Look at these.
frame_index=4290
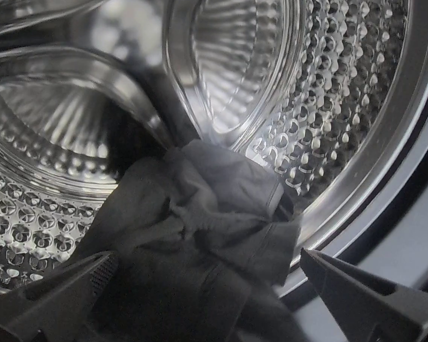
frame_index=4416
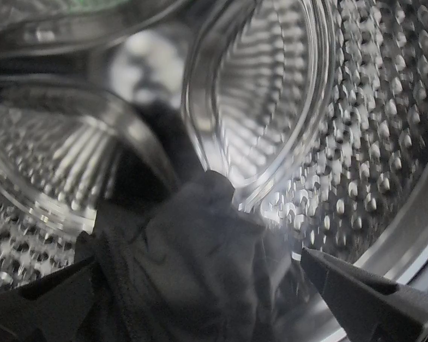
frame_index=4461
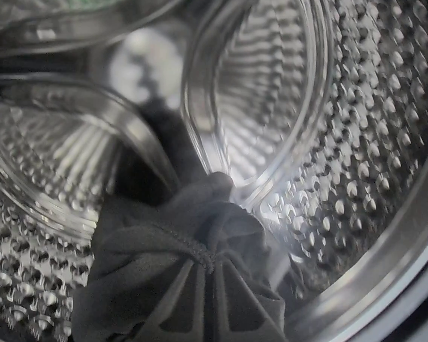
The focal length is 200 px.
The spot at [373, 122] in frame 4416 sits 7.2 inches from the camera.
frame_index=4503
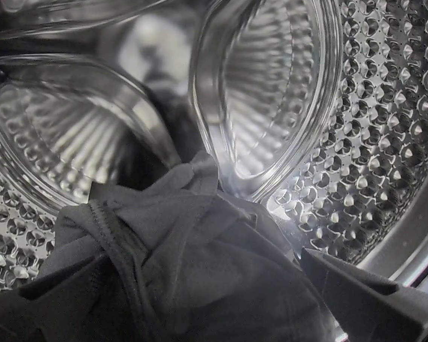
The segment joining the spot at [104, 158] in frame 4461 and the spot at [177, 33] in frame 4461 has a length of 6.3 inches.
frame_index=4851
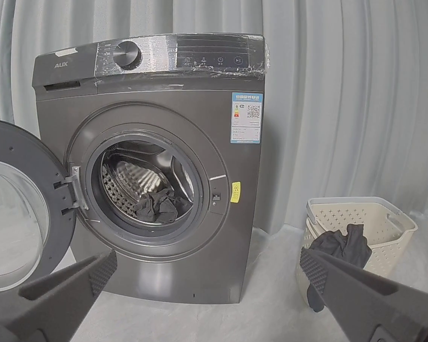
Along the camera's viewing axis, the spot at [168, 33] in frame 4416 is 6.3 inches out.
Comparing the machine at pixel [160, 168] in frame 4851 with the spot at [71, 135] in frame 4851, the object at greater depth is the machine at pixel [160, 168] in frame 4851.
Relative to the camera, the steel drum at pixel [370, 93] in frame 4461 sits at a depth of 7.1 inches.
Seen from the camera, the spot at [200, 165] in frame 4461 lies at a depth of 9.3 inches.
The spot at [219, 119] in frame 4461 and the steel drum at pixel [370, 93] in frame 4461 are 7.3 inches apart.
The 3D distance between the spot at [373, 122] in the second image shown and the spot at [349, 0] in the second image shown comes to 5.8 inches.
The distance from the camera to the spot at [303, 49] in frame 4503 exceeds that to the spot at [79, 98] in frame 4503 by 2.0 inches.
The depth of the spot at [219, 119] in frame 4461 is 8.8 inches.
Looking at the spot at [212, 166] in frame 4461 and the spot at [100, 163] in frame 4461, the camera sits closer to the spot at [100, 163] in frame 4461.
